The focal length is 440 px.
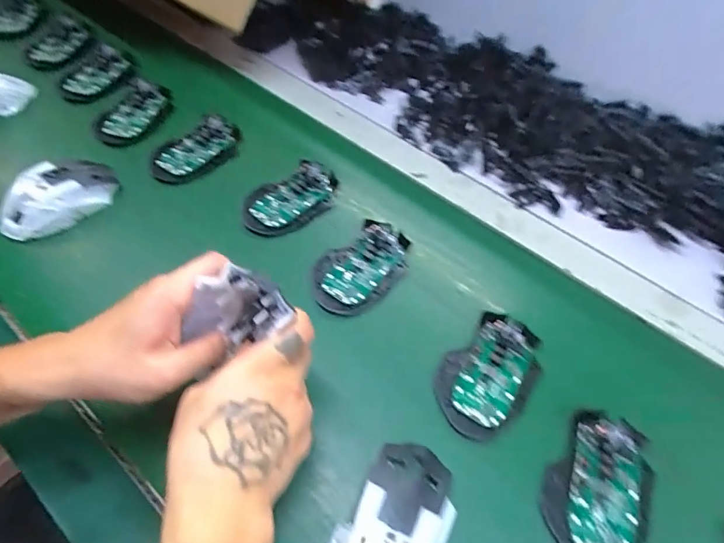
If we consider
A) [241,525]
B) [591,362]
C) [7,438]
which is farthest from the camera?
[591,362]

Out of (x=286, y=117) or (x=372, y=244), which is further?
(x=286, y=117)

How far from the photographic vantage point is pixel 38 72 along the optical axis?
1.943 ft

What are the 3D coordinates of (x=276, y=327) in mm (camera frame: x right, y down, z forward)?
(-54, 36, 280)

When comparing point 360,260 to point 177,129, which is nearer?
point 360,260

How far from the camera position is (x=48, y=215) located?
1.401 feet

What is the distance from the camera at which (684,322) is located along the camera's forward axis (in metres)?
0.431

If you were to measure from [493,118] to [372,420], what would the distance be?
405 millimetres

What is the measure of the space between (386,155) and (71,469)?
0.453 metres

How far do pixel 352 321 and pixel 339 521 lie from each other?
6.47 inches

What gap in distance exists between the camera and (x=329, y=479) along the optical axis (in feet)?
1.071

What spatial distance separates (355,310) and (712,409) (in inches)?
12.94

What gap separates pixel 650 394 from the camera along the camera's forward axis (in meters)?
0.400

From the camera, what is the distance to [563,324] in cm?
43.3

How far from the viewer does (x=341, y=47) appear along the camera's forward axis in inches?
26.11

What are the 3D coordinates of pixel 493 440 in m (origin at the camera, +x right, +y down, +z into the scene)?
(0.104, 0.133, 0.346)

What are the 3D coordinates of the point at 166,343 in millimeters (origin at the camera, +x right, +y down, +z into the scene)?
(-127, 46, 284)

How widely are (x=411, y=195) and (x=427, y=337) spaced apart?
19.5cm

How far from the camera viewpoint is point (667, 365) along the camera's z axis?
41.3cm

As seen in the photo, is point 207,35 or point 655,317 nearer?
point 655,317

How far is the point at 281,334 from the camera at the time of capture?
0.922 ft

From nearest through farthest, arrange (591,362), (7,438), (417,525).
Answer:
(417,525), (7,438), (591,362)

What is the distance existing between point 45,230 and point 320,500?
14.51 inches
